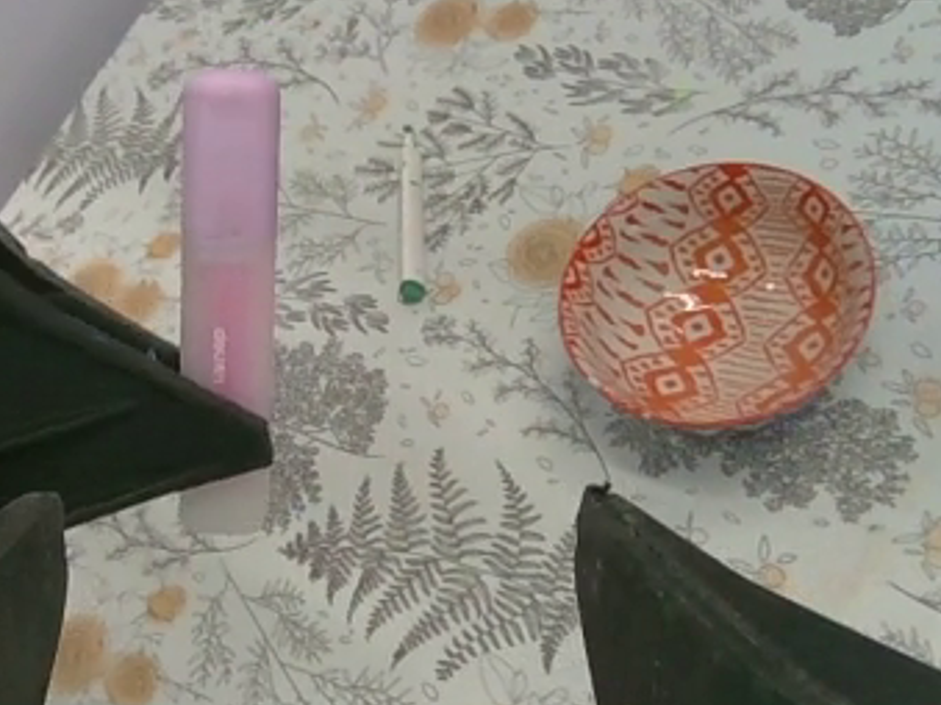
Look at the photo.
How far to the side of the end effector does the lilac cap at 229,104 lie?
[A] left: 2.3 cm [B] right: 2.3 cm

A

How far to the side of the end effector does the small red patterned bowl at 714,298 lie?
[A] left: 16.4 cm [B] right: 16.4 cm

B

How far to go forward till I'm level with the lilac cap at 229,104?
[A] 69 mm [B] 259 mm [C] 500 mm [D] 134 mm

D

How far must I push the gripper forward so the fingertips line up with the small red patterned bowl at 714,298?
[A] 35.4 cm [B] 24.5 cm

B

